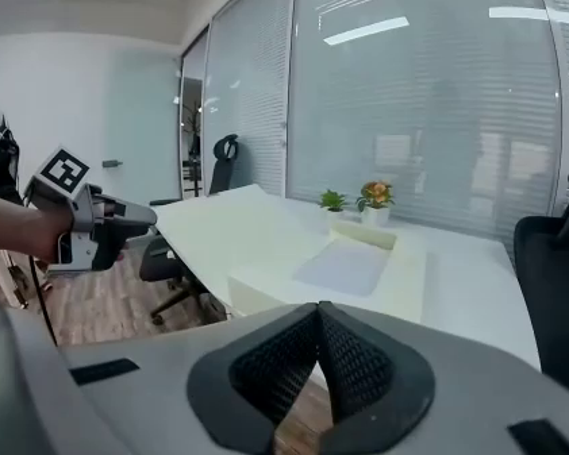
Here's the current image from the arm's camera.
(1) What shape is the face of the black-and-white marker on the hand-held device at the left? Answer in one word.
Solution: Square
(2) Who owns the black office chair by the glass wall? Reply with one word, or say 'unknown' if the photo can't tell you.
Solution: Unknown
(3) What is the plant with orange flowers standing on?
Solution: The plant with orange flowers is standing on the white table.
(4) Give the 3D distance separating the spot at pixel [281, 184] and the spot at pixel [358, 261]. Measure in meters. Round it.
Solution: 0.74
